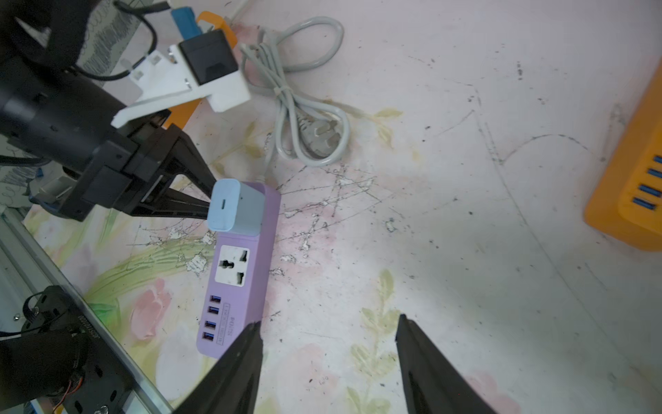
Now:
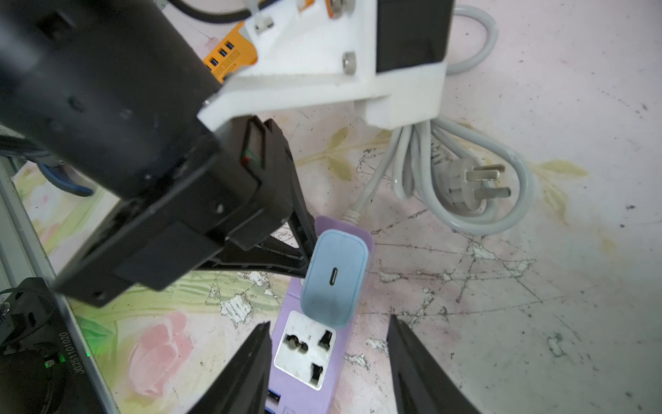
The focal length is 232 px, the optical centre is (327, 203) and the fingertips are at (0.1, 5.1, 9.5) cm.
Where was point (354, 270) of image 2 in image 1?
[234, 197]
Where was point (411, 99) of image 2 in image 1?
[225, 93]
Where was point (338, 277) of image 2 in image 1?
[226, 204]
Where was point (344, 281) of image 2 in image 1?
[229, 205]
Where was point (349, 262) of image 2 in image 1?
[231, 193]
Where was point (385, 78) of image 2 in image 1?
[205, 86]
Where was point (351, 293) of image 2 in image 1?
[234, 211]
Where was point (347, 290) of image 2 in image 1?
[231, 210]
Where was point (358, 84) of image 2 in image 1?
[191, 94]
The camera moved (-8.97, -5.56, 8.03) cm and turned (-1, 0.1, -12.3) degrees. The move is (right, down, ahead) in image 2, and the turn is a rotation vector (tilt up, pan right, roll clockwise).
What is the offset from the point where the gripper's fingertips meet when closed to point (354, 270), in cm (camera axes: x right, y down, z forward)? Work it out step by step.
Same point in image 1: (234, 197)
Lens distortion: small
With the camera's turn undone = (234, 197) rotated by (1, -0.1, 12.3) degrees = (237, 173)
Shift in x = 237 - 354 = -117 px
Pixels from centre = 237 - 327 = -90 px
Depth = (focal length * move right - pixels from centre * move ahead) / shift = (232 * (-8.97) - (-90) * 8.03) / (-117) = (-2081.04 - (-722.7)) / (-117) = -1358.34 / (-117) = 11.6 cm
Right of the camera ≈ 1.4 cm
Down from the camera ≈ 3.2 cm
Offset = (right, down, depth) - fingertips = (1.4, 3.2, 11.6) - (0.1, 5.1, 9.5) = (1.3, -1.9, 2.1) cm
Is that point where the fingertips would close? no
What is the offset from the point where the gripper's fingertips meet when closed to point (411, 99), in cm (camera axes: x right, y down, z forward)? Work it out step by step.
Same point in image 1: (225, 93)
Lens distortion: small
With the camera's turn undone = (225, 93) rotated by (1, -0.1, 12.3) degrees = (250, 68)
Shift in x = 250 - 411 = -161 px
Pixels from centre = 250 - 327 = -77 px
Depth = (focal length * move right - pixels from centre * move ahead) / shift = (232 * (-8.97) - (-77) * 8.03) / (-161) = (-2081.04 - (-618.31)) / (-161) = -1462.73 / (-161) = 9.1 cm
Right of the camera ≈ 3.3 cm
Down from the camera ≈ -3.8 cm
Offset = (right, down, depth) - fingertips = (3.3, -3.8, 9.1) - (0.1, 5.1, 9.5) = (3.2, -8.9, -0.4) cm
Is that point where the fingertips would close? no
